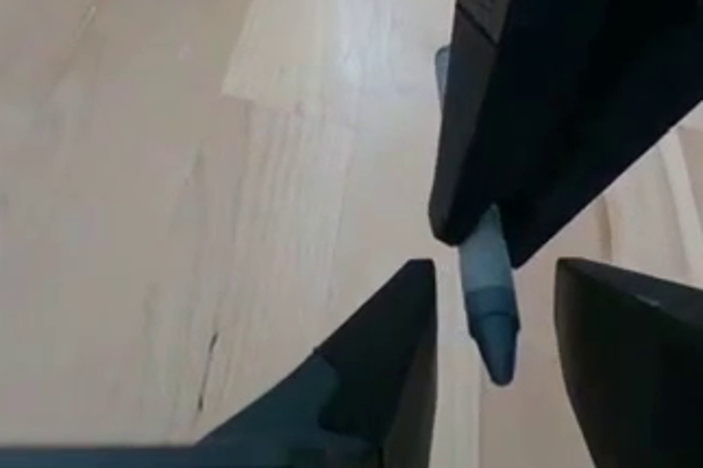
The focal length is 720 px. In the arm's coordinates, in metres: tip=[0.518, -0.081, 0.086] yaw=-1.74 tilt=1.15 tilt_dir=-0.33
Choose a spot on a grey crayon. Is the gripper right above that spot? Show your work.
Grey crayon: at (484, 264)
Going straight down, the gripper lands at: (516, 295)
Offset right in the image ≈ -0.006 m
Offset up in the image ≈ 0.003 m
Image right, in the arm's axes = (cos(yaw), sin(yaw)) = (cos(-1.74), sin(-1.74)) = (-0.168, -0.986)
Image up, in the arm's axes = (-sin(yaw), cos(yaw)) = (0.986, -0.168)
Move = offset right * image right + offset up * image up = -0.006 * (-0.168, -0.986) + 0.003 * (0.986, -0.168) = (0.004, 0.005) m
Goal = tip + move = (0.518, -0.081) + (0.004, 0.005) = (0.522, -0.076) m
Length of the move = sqrt(0.004^2 + 0.005^2) = 0.006 m
Lined up (within 0.02 m)? 0.006 < 0.02, so yes
